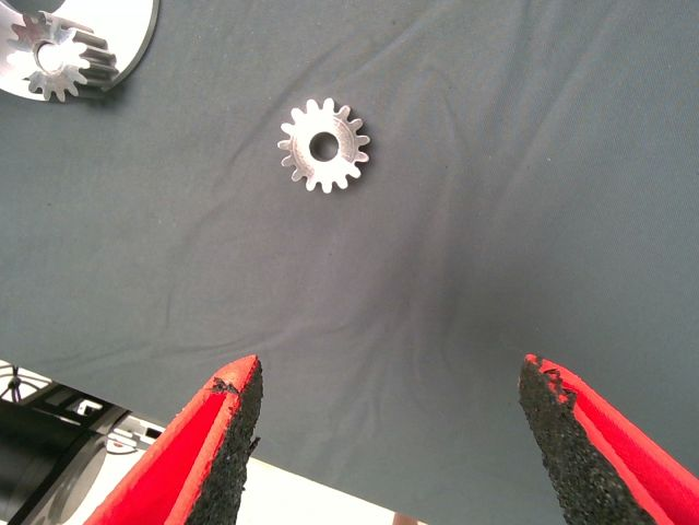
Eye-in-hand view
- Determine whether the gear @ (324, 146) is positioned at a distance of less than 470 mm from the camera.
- Yes
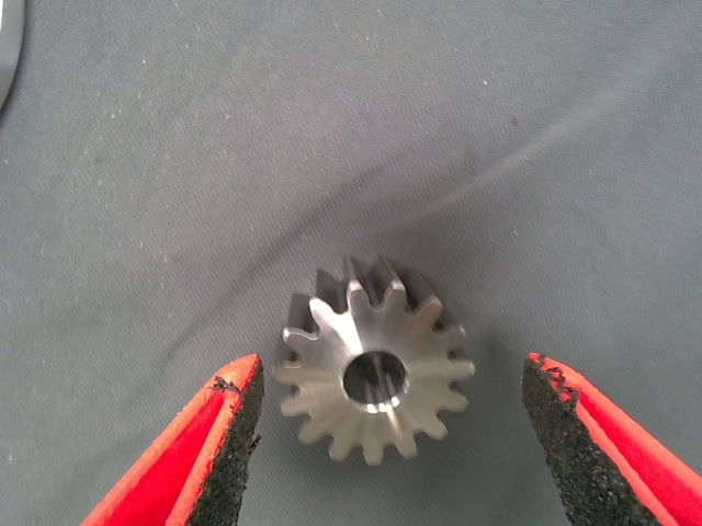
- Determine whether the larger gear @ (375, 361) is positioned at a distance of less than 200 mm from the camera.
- Yes
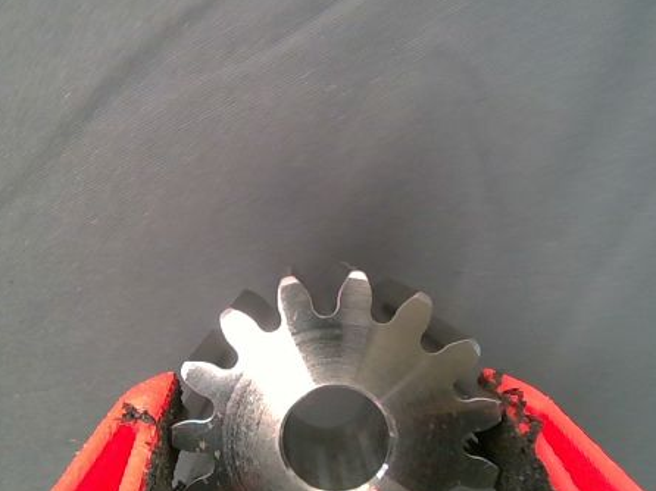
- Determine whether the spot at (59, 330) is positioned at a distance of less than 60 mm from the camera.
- No
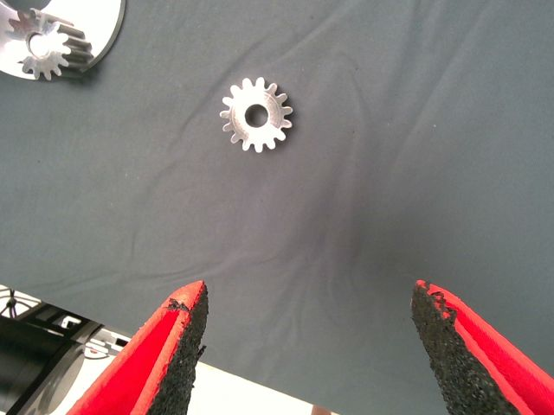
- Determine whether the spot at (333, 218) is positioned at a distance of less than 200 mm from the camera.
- No
